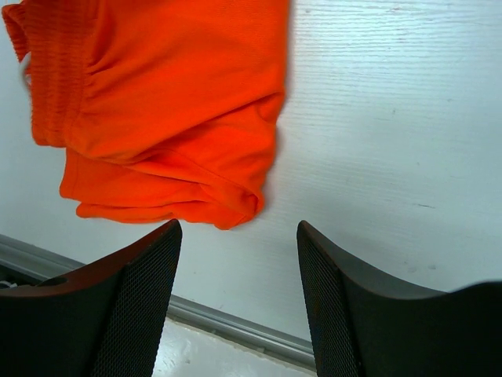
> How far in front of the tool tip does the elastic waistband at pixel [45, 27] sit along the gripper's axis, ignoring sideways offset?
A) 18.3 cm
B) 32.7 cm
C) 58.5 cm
A
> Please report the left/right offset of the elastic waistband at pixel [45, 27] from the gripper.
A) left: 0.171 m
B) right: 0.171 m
A
